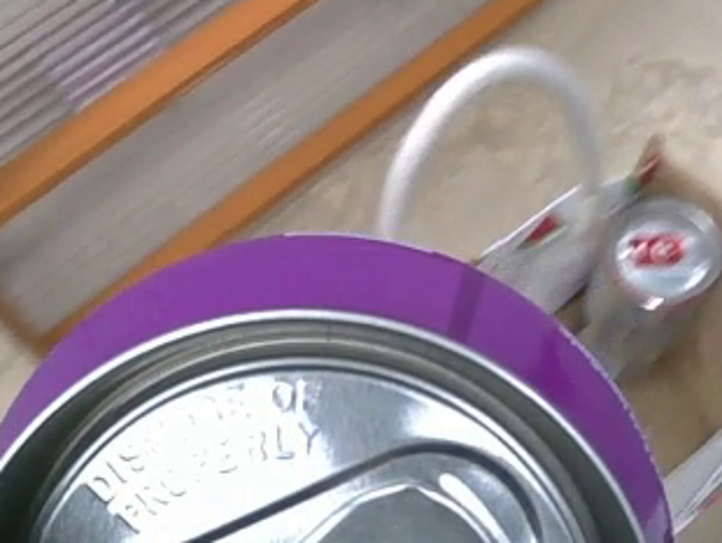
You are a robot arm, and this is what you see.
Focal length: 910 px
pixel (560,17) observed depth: 65 cm
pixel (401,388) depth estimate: 8 cm
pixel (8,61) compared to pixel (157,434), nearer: pixel (157,434)
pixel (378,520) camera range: 8 cm
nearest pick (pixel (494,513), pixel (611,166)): pixel (494,513)
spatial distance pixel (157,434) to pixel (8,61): 49 cm
